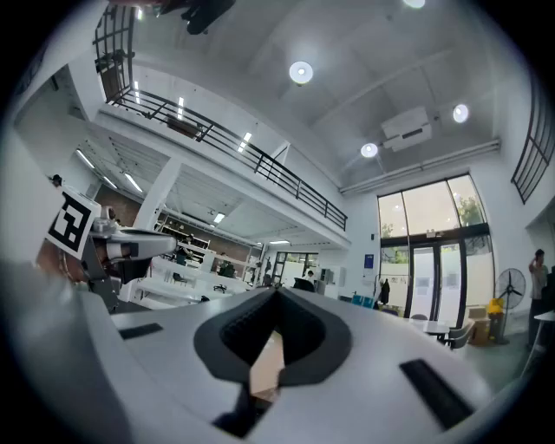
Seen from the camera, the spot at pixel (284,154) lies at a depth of 4.05 m.
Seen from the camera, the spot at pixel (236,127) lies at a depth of 4.89 m.
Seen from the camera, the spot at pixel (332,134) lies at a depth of 4.08 m.
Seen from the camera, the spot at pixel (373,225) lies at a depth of 4.10 m.
